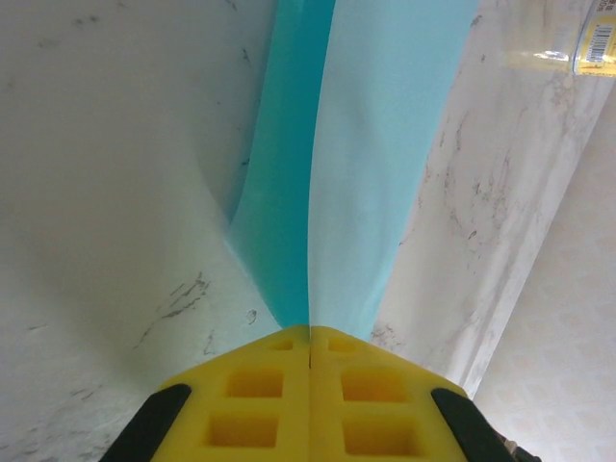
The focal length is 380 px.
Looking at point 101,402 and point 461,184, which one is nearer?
point 101,402

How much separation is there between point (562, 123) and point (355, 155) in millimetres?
357

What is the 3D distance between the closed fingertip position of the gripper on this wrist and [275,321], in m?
0.029

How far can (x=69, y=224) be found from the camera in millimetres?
65

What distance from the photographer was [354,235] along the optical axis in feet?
0.441

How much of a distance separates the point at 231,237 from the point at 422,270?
0.144m

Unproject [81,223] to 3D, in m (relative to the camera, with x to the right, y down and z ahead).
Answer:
(-0.040, -0.001, 0.067)

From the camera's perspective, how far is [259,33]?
80 mm

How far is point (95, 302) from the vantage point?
74 mm

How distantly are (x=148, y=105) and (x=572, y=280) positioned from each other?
70.7 cm

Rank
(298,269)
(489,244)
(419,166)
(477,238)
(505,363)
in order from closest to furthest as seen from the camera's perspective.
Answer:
(298,269)
(419,166)
(477,238)
(489,244)
(505,363)

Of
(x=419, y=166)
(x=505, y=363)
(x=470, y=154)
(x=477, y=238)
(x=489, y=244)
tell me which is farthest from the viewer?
(x=505, y=363)

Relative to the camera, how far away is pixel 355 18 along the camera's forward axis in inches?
3.86

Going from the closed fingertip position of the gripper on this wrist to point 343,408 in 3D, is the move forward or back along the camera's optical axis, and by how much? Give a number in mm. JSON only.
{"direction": "back", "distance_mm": 38}

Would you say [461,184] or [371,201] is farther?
[461,184]

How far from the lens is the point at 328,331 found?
0.281 feet

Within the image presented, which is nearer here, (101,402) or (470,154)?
(101,402)

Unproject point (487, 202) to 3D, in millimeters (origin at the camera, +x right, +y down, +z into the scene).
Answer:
(126, -19, 262)

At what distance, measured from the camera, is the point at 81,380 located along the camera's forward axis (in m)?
0.078

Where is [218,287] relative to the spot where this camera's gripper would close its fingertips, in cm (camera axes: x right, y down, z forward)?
(-2.4, -1.5, 0.2)

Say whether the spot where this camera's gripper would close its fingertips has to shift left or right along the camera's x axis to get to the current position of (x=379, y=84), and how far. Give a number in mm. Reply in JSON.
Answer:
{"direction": "right", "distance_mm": 21}

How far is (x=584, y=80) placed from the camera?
37.9cm

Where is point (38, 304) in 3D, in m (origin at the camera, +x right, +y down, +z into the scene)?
(-0.048, 0.013, 0.066)

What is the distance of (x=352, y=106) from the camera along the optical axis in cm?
11.0

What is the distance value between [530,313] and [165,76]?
0.711 meters

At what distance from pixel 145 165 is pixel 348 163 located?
0.209 feet

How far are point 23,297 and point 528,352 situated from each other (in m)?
0.729
